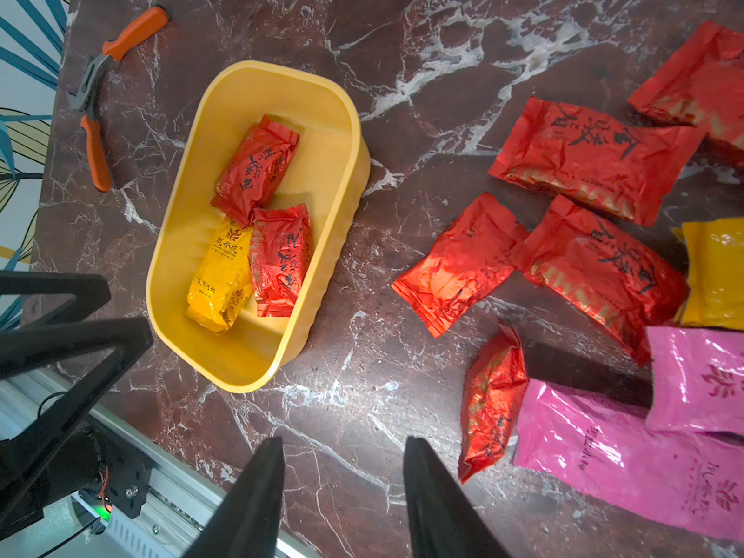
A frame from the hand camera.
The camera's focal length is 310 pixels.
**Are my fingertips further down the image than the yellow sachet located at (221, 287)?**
Yes.

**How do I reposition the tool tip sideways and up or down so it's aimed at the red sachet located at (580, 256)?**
15.2 centimeters right, 0.7 centimeters up.

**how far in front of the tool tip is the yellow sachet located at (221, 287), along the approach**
19.5 centimeters.

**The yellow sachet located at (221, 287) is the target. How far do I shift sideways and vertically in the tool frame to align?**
11.5 centimeters left, 5.4 centimeters down.

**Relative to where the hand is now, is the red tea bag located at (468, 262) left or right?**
Right.

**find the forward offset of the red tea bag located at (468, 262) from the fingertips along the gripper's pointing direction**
14.8 centimeters.

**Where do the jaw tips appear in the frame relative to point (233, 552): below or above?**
Above.

